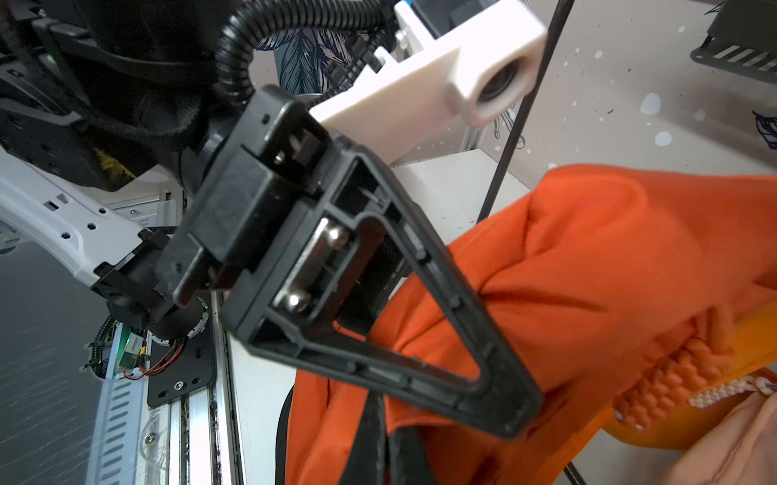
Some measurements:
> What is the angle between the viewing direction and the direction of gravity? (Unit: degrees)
43°.
